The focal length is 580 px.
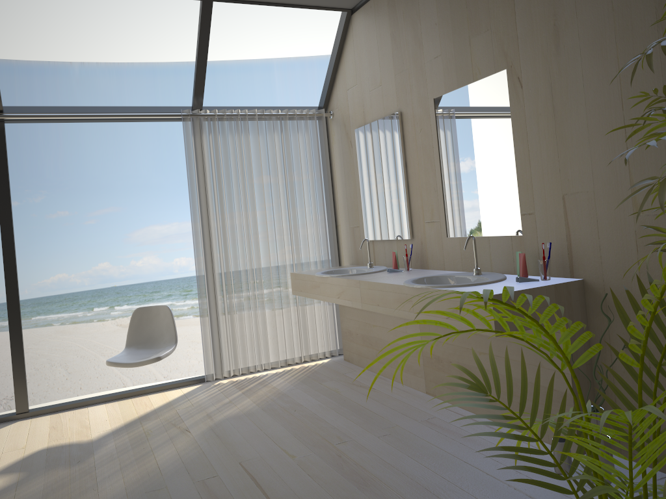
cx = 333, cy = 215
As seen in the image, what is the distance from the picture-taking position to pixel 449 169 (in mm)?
3476

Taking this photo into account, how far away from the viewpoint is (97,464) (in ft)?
9.79

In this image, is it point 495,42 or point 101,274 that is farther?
point 101,274

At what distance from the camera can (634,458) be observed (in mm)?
1010

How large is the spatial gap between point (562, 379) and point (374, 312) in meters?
1.75

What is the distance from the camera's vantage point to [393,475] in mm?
2537

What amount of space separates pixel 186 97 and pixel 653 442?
14.5 metres

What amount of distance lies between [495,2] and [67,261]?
1275cm

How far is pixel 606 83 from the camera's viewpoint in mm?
2434

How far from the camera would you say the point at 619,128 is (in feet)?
5.06

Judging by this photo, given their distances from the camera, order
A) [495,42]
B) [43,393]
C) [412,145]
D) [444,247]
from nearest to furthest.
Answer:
[495,42] < [444,247] < [412,145] < [43,393]

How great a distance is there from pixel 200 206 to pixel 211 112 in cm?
75

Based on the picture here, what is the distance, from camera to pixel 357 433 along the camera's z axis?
3081 millimetres

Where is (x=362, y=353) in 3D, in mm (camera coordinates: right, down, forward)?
(228, 1068, 4426)

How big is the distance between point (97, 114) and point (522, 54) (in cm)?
291

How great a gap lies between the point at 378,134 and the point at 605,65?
192 cm

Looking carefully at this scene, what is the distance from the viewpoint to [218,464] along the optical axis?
284 centimetres

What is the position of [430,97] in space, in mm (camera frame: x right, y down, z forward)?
(609, -731, 3585)

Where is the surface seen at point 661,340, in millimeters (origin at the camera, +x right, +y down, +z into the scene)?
(1310, 500, 2299)

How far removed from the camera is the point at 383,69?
4.08 m

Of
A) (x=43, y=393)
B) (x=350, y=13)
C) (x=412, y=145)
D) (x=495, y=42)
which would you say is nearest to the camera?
(x=495, y=42)

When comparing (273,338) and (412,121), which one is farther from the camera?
(273,338)
